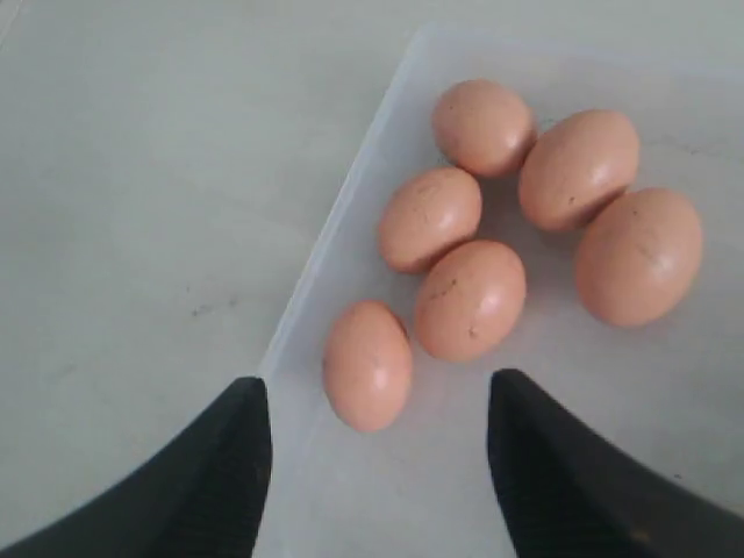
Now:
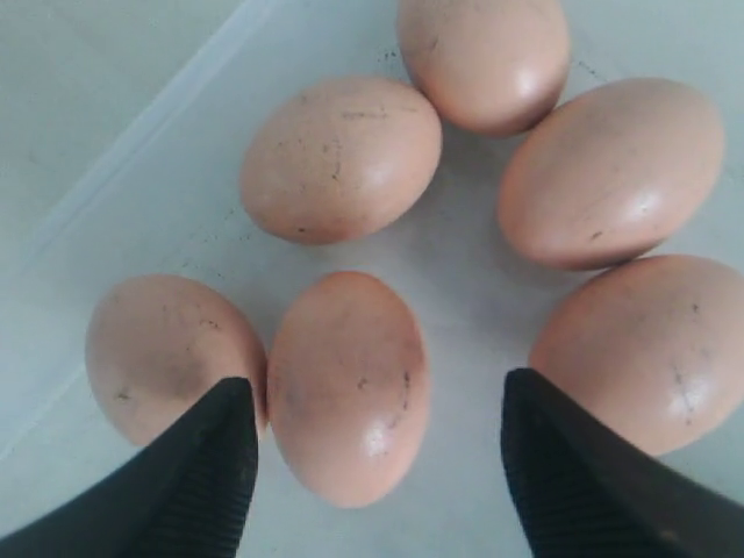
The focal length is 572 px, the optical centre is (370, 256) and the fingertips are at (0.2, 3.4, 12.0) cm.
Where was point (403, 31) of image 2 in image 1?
[439, 142]
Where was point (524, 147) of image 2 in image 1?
[521, 172]
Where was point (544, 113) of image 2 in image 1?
[527, 150]
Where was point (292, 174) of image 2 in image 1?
[401, 231]
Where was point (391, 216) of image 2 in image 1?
[464, 234]
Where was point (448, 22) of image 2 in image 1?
[459, 128]
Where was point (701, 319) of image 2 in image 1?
[640, 216]
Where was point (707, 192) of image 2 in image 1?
[633, 155]
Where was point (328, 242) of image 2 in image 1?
[432, 264]
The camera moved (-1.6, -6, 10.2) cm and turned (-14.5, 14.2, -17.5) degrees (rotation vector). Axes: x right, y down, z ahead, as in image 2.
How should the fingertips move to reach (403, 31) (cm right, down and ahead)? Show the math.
Match in image 1: (439, 142)
Lens distortion: small
Without the rotation = (439, 142) rotated by (14.5, -14.2, 17.5) degrees = (355, -10)
Disparity in x = 355 - 403 = -48 px
Pixels from centre = 355 - 370 = -15 px
Depth = (focal length · move right - pixels from centre · move ahead) / disparity = (572 · (-1.6) - (-15) · 10.2) / (-48) = (-915.2 - (-153)) / (-48) = -762.2 / (-48) = 15.9 cm
Right of the camera = (x - centre x) · depth / focal length = (403 - 370) · 15.9 / 572 = 0.9 cm
Down from the camera = (y - centre y) · depth / focal length = (31 - 256) · 15.9 / 572 = -6.3 cm
Offset = (right, down, depth) - fingertips = (0.9, -6.3, 15.9) - (0.2, 3.4, 12.0) = (0.7, -9.7, 3.9) cm
Between the fingers? no
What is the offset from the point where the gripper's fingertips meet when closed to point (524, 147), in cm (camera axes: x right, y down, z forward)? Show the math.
Match in image 1: (521, 172)
Lens distortion: small
Without the rotation = (521, 172) rotated by (14.5, -14.2, 17.5) degrees = (423, 54)
Disparity in x = 423 - 524 = -101 px
Pixels from centre = 423 - 370 = 53 px
Depth = (focal length · move right - pixels from centre · move ahead) / disparity = (572 · (-1.6) - 53 · 10.2) / (-101) = (-915.2 - 540.6) / (-101) = -1455.8 / (-101) = 14.4 cm
Right of the camera = (x - centre x) · depth / focal length = (524 - 370) · 14.4 / 572 = 3.9 cm
Down from the camera = (y - centre y) · depth / focal length = (147 - 256) · 14.4 / 572 = -2.7 cm
Offset = (right, down, depth) - fingertips = (3.9, -2.7, 14.4) - (0.2, 3.4, 12.0) = (3.7, -6.1, 2.4) cm
Between the fingers? no
